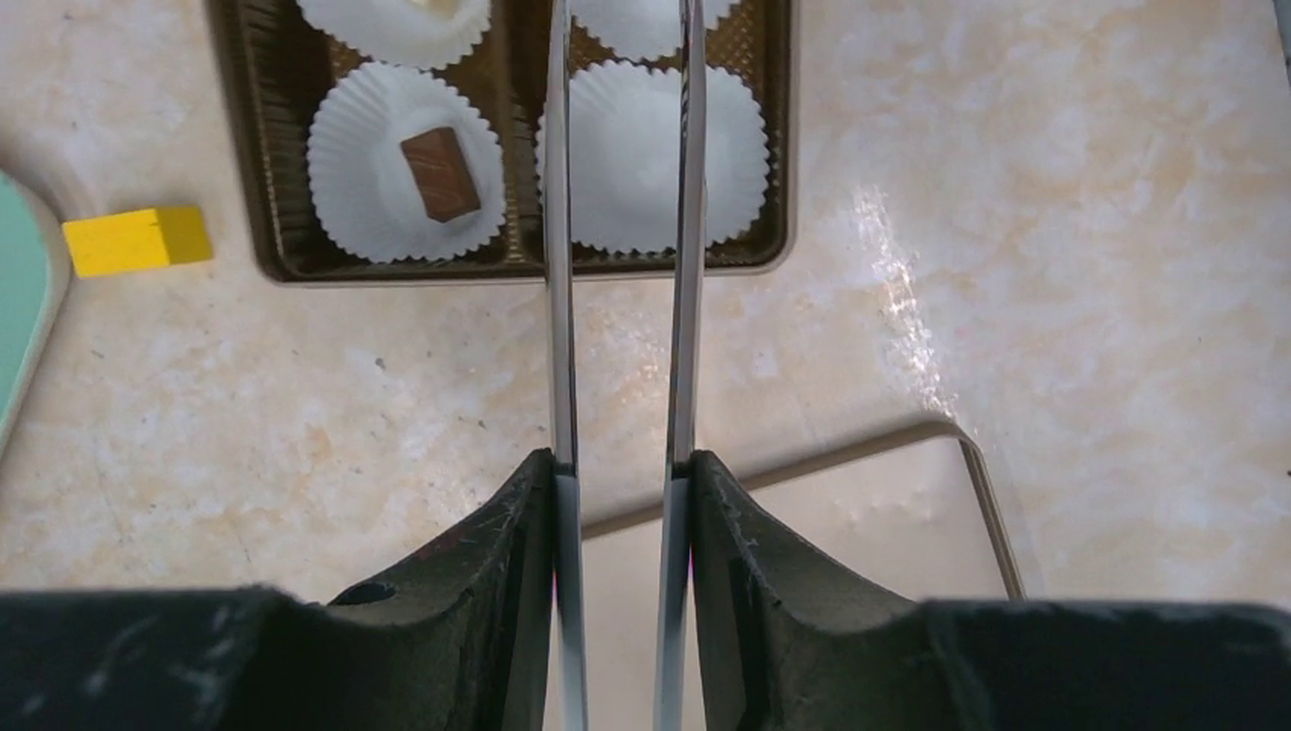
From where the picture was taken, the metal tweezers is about 13 centimetres away.
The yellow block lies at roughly 29 centimetres from the camera.
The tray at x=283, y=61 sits 25 centimetres from the camera.
